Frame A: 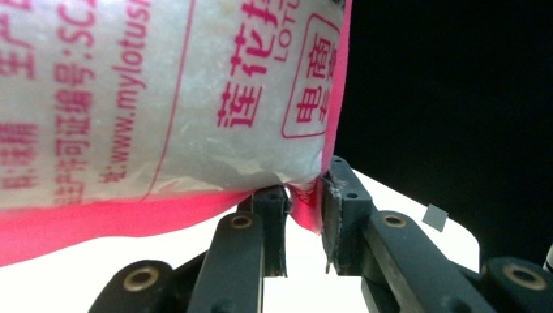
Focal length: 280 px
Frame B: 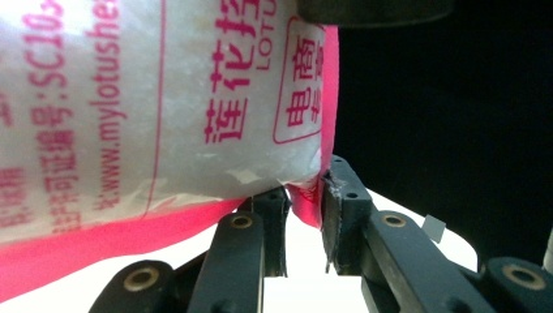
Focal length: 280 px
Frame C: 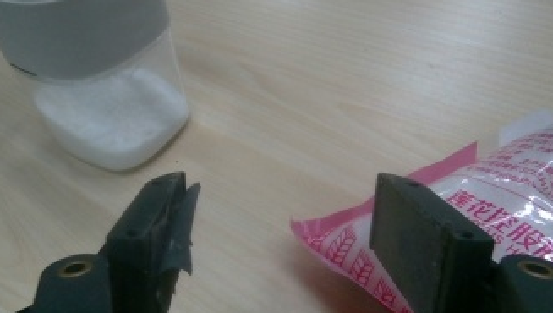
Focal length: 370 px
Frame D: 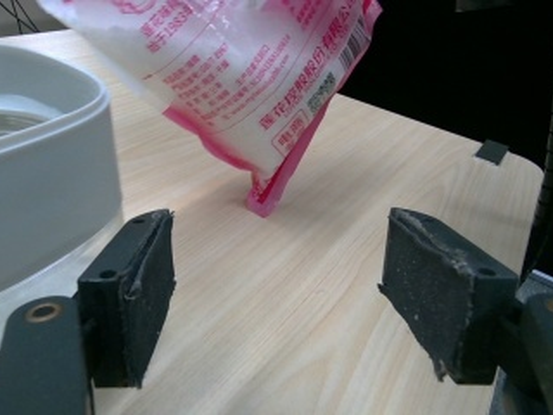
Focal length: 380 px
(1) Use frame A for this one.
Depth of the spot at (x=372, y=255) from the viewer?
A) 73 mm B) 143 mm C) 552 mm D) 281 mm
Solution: A) 73 mm
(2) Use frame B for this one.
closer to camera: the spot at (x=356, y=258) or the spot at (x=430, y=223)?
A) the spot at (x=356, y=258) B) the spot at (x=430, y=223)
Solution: A) the spot at (x=356, y=258)
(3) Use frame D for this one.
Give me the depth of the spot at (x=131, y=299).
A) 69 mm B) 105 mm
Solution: A) 69 mm
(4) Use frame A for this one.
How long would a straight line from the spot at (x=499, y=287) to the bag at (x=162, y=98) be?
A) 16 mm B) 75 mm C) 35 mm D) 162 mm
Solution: B) 75 mm
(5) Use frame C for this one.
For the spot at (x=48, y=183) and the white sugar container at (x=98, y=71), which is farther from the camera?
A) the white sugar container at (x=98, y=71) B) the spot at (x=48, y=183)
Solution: B) the spot at (x=48, y=183)
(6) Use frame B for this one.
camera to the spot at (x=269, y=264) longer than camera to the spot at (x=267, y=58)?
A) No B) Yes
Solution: B) Yes
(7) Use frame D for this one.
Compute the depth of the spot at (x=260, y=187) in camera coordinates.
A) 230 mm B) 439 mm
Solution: A) 230 mm
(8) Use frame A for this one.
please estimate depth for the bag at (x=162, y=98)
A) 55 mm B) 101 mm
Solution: A) 55 mm
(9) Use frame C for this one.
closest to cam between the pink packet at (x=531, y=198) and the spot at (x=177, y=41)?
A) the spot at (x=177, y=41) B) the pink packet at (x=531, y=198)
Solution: B) the pink packet at (x=531, y=198)
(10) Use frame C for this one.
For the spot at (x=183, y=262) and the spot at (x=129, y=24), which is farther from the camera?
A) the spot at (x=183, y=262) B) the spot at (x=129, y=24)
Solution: B) the spot at (x=129, y=24)
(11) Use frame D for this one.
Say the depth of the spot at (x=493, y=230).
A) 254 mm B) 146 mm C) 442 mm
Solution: A) 254 mm
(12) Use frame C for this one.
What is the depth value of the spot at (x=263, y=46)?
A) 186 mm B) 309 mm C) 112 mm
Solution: B) 309 mm
